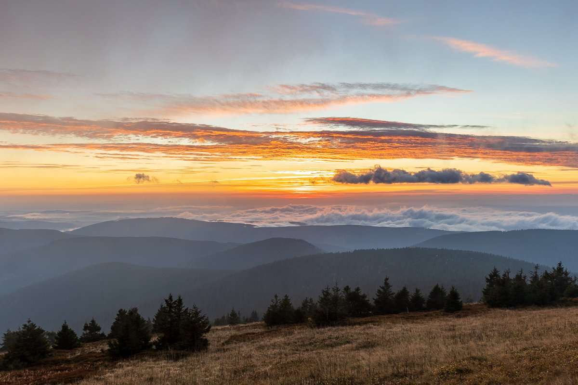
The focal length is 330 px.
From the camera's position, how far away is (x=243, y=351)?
25.5 metres

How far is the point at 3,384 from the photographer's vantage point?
65.4ft

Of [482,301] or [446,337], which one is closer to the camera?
[446,337]

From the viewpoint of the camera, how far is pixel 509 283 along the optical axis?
5041 cm

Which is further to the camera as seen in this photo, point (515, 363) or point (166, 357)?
point (166, 357)

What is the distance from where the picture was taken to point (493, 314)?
3850 cm

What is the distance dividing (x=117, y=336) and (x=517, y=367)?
26.9m

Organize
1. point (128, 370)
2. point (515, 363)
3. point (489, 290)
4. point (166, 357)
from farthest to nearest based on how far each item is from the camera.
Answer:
1. point (489, 290)
2. point (166, 357)
3. point (128, 370)
4. point (515, 363)

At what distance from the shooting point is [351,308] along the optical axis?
5284cm

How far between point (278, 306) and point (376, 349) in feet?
97.1

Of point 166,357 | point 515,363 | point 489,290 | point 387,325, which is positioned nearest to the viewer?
point 515,363

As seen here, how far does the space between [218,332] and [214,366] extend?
2466 cm

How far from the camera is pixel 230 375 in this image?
17344mm

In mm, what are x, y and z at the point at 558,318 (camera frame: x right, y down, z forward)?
(22077, 10318, 27031)

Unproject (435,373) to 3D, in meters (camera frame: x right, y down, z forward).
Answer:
(5.93, 7.35, 13.38)

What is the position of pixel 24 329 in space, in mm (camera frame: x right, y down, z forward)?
(-22384, 11589, 27906)

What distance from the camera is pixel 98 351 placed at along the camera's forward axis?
33.2 meters

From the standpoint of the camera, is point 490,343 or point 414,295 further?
point 414,295

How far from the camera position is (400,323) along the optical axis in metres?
36.1

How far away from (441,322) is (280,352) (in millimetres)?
19233

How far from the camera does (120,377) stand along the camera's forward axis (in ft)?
63.8

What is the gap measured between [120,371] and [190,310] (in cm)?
842

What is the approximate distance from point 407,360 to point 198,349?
59.9ft
